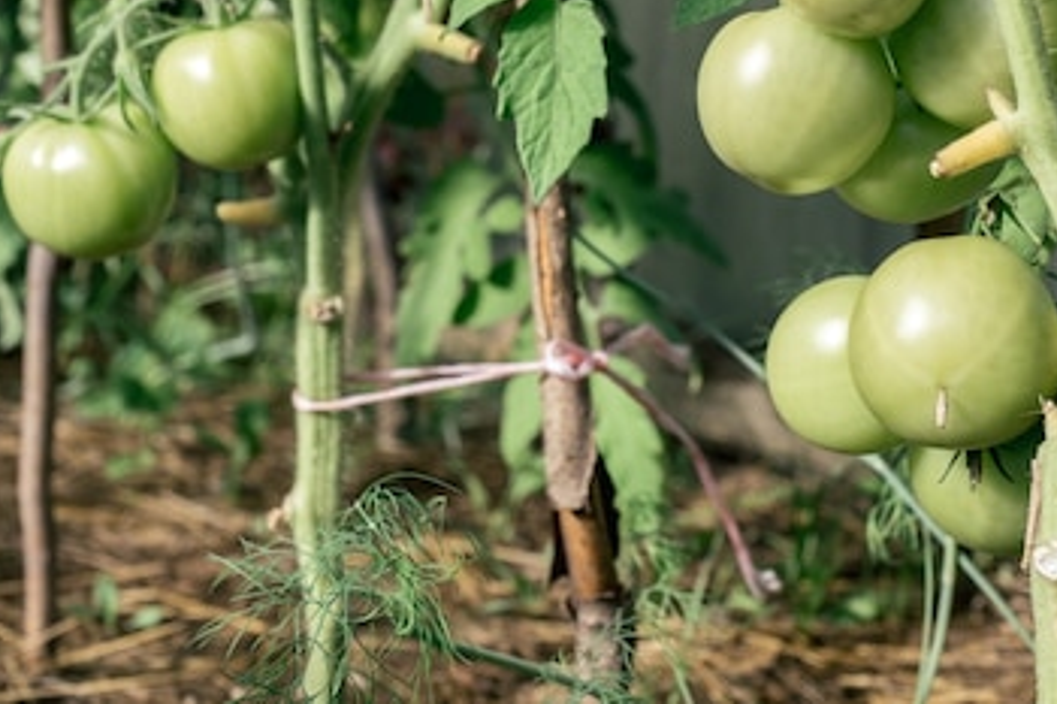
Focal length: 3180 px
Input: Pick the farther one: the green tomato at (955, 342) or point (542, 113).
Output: point (542, 113)
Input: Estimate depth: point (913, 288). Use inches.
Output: 39 in
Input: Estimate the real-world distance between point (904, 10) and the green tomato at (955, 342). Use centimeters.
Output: 11 cm
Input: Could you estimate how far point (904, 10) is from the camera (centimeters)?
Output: 101 cm
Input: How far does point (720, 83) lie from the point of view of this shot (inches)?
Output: 42 in
